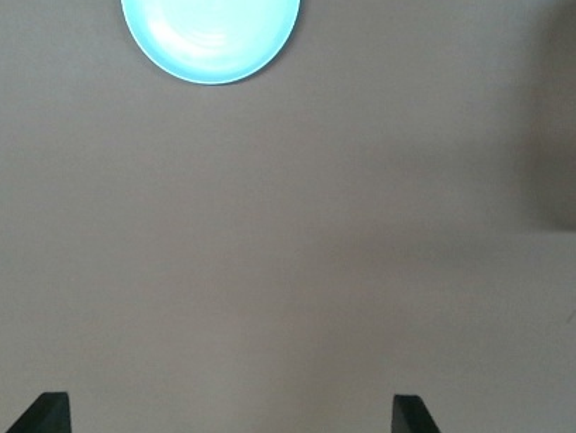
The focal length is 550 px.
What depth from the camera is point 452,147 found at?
605 millimetres

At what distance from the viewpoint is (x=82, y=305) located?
0.649m

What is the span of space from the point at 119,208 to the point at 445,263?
38.1cm

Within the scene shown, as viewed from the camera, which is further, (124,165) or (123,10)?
(124,165)

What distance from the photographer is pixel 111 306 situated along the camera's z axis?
2.129ft

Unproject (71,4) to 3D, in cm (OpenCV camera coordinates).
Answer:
(-23.2, -22.6, 57.2)

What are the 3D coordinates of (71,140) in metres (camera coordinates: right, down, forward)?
(-0.245, -0.086, 0.604)

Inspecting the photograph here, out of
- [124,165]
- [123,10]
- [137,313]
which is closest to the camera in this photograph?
[123,10]

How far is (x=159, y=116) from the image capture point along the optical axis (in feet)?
1.964

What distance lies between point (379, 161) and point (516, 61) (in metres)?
0.175

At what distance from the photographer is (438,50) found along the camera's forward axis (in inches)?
22.89

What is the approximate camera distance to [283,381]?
670mm

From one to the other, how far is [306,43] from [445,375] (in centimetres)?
42.3

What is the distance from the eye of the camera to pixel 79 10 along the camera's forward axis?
574mm

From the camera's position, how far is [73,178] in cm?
61.4

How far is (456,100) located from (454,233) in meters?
0.147

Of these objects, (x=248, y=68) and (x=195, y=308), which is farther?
(x=195, y=308)

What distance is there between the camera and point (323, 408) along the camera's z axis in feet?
2.223

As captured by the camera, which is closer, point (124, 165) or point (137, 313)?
point (124, 165)

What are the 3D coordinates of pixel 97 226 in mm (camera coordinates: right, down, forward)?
(-222, 12, 627)

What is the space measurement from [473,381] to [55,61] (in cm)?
61.1

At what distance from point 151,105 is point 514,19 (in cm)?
39.5

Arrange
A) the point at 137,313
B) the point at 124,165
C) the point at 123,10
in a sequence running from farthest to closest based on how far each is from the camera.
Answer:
the point at 137,313, the point at 124,165, the point at 123,10
